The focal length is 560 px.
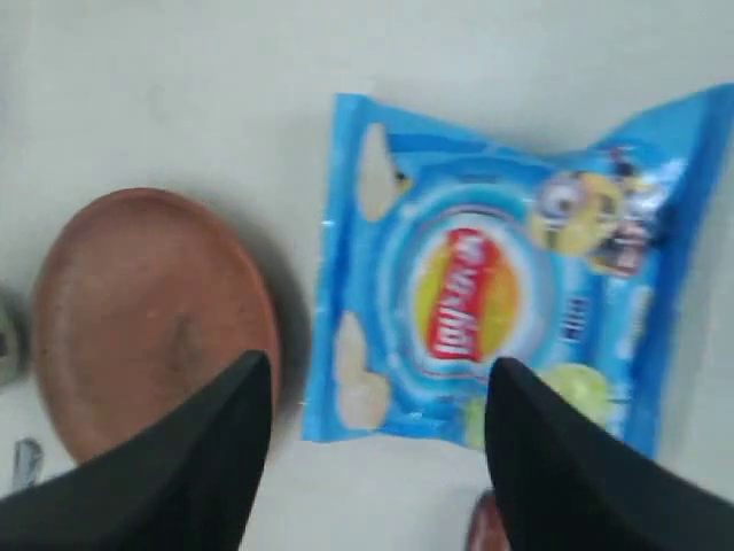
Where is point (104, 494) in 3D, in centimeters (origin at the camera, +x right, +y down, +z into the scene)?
(-2.9, 2.7, 6.4)

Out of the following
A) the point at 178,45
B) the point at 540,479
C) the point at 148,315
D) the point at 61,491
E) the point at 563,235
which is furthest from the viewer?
the point at 148,315

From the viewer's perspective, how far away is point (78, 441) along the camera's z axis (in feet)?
0.968

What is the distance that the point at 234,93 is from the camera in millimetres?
250

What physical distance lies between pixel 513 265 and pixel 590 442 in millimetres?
83

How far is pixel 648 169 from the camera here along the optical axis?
0.157m

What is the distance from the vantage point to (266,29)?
0.788ft

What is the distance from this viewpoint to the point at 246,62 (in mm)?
246

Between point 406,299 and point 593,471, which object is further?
point 406,299

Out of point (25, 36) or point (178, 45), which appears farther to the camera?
point (25, 36)

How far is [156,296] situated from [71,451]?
0.096m

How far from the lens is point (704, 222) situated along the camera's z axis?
0.181 metres

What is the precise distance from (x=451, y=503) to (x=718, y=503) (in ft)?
0.567

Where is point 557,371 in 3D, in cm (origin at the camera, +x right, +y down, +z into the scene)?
(5.5, 3.4, 16.4)

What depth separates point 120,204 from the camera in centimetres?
26.6

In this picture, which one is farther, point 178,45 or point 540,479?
point 178,45

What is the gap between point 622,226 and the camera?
15.7 cm

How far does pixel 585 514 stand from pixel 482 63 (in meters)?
0.168

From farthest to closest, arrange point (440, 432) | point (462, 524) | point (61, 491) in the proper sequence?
point (462, 524), point (440, 432), point (61, 491)

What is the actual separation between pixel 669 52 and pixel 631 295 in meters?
0.082

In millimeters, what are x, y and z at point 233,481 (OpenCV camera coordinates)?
(-22, 37, 93)

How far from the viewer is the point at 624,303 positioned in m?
0.159

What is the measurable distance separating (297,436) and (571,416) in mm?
181
